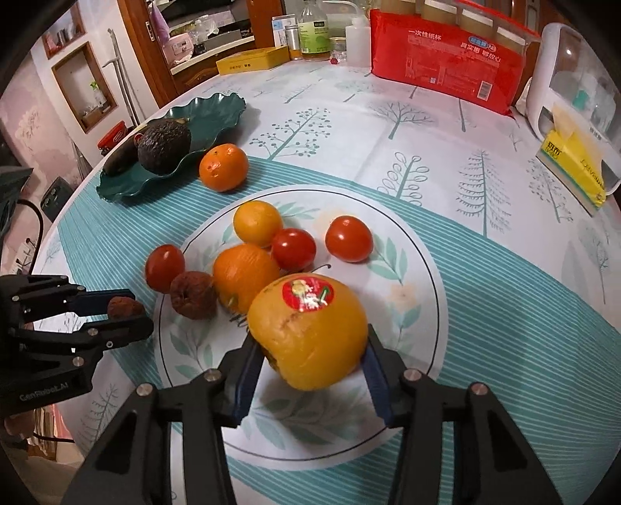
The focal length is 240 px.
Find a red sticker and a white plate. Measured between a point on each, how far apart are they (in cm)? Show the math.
Red sticker: at (305, 293), depth ~ 9.6 cm
White plate: at (292, 430), depth ~ 10.8 cm
Offset across the image ~ 7.9 cm
Depth offset = 10.8 - 9.6 = 1.2 cm
Total distance = sqrt(offset across the image**2 + depth offset**2) = sqrt(7.9**2 + 1.2**2) = 8.0 cm
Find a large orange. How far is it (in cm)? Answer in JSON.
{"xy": [223, 169], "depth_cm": 17.2}
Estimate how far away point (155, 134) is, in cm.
18.0
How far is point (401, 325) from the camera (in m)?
0.13
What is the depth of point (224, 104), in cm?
27.4
